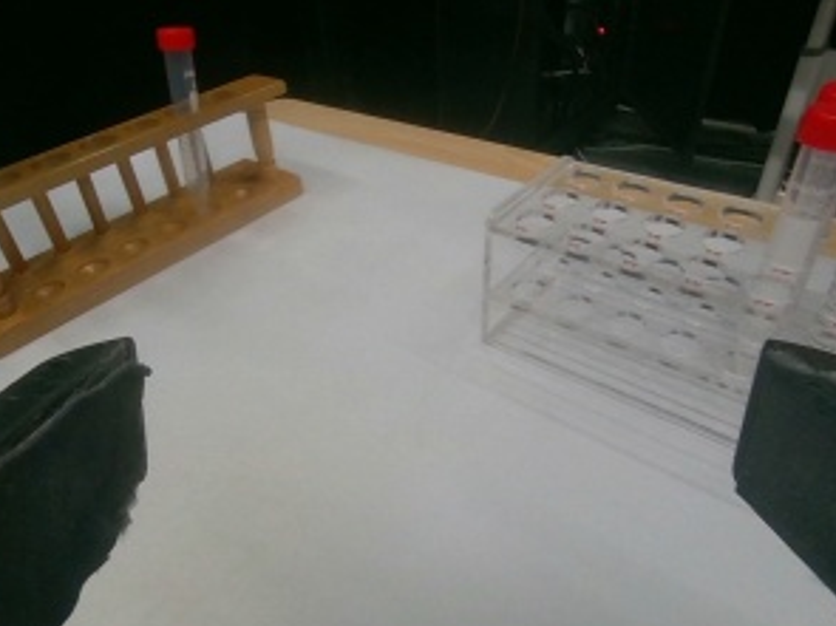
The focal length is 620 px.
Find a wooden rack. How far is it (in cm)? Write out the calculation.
Position in the image: (24, 296)
Endpoints: (88, 136), (142, 279)
Size in the image = √((142 - 88)² + (279 - 136)²) = 153 px
Physical size ≈ 9.1 cm
Distance = focal length × physical size / size in the image = 620 × 9.1 / 153 = 36.9 cm
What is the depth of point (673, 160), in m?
1.862
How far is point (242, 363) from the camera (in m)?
0.324
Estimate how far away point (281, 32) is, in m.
1.564
